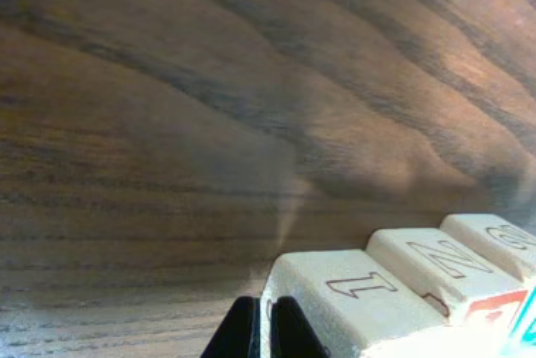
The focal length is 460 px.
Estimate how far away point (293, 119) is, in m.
0.092
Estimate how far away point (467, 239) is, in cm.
13.1
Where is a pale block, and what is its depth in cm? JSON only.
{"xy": [464, 286], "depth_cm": 10.5}
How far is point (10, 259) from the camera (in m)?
0.073
